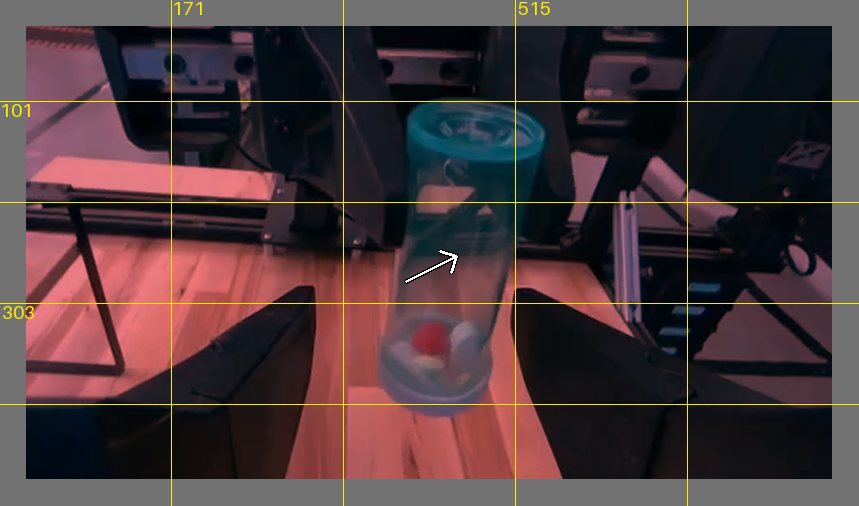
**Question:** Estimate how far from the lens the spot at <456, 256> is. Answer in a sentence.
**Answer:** The depth of the spot at <456, 256> is 3.4 in.

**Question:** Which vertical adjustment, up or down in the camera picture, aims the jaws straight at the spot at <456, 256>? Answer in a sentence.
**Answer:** Seen from the hand camera, aiming at the spot at <456, 256> calls for a shift up.

